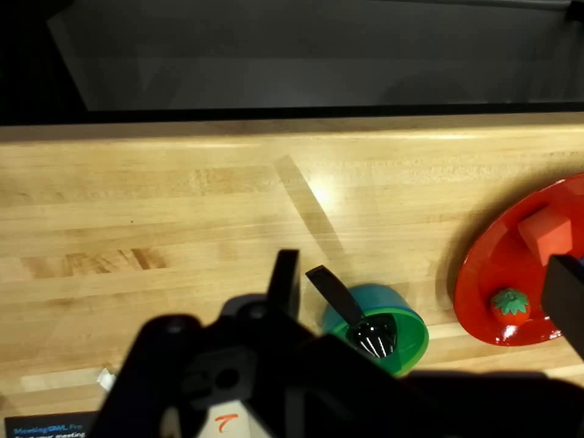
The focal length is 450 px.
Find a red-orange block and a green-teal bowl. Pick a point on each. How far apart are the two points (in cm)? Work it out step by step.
Red-orange block: at (548, 234), depth: about 44.0 cm
Green-teal bowl: at (412, 338), depth: about 50.2 cm
Gap across the image: about 17.3 cm
Depth gap = 50.2 - 44.0 = 6.2 cm
Total distance = sqrt(gap across the image^2 + depth gap^2) = sqrt(17.3^2 + 6.2^2) = 18.4 cm
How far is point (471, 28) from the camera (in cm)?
145.5
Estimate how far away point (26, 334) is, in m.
0.435
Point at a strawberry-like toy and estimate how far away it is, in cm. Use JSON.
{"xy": [510, 306], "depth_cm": 52.9}
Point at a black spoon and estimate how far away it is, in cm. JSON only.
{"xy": [334, 295], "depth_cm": 38.4}
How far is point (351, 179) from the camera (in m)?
0.413
